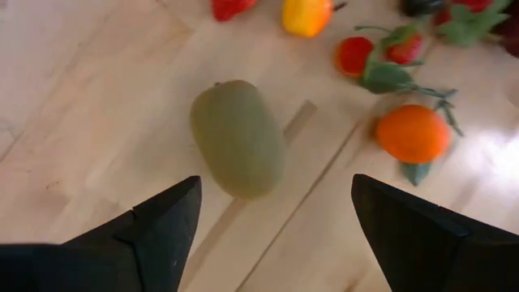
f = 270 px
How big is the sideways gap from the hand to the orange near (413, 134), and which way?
For the orange near (413, 134): 9.1 centimetres right.
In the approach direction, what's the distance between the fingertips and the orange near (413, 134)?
Around 6.7 centimetres forward.
